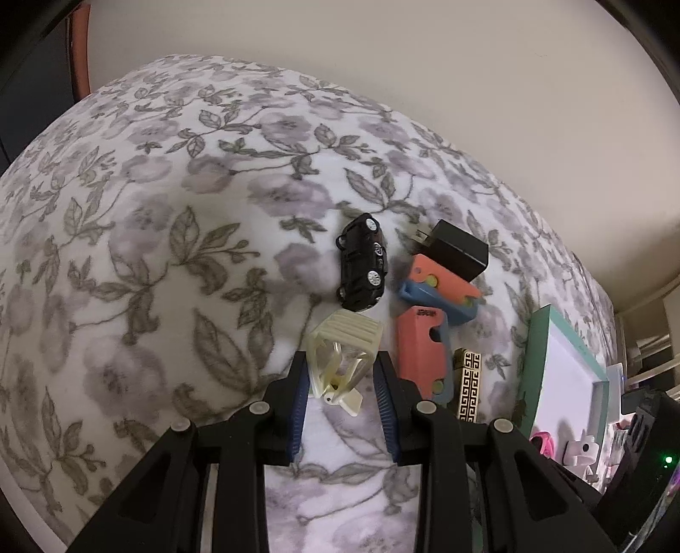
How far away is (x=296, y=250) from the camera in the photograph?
0.638 ft

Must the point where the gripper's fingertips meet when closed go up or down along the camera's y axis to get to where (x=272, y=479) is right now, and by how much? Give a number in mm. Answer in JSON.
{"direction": "down", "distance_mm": 79}

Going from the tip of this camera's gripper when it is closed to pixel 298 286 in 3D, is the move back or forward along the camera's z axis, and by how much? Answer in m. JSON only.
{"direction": "forward", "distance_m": 0.052}

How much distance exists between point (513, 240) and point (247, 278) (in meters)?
0.32

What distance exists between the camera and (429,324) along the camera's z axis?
0.573ft

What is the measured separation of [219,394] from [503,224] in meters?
0.37

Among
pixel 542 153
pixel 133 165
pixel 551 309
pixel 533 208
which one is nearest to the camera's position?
pixel 133 165

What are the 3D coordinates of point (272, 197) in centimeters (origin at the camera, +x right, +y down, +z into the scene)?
(-5.7, -8.1, 20.9)

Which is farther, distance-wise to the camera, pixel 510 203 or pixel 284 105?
pixel 510 203

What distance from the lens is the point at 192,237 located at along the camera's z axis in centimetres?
17.4

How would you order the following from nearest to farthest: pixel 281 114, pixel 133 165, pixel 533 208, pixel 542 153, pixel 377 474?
1. pixel 377 474
2. pixel 133 165
3. pixel 281 114
4. pixel 542 153
5. pixel 533 208

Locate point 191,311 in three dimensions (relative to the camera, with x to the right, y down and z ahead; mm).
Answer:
(-98, 12, 154)

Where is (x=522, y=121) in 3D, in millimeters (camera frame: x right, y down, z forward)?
(295, -276, 273)

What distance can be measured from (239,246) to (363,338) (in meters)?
0.12

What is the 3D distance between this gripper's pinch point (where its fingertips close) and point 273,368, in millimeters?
49

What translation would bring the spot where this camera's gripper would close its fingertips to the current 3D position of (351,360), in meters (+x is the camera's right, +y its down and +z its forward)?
(0.006, -0.003, -0.010)

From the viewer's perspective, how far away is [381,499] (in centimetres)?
13.5

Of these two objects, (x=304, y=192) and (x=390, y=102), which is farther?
(x=390, y=102)

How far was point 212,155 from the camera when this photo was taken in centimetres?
21.3

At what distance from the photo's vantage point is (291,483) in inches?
5.02

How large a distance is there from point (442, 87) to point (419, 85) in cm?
3.8

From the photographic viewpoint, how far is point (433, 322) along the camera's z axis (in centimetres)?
17.6

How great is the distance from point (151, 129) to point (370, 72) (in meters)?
0.35

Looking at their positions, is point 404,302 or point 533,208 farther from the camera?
point 533,208

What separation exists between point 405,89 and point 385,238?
0.32m

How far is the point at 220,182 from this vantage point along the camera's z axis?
0.662 feet

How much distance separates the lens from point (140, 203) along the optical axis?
0.17 metres
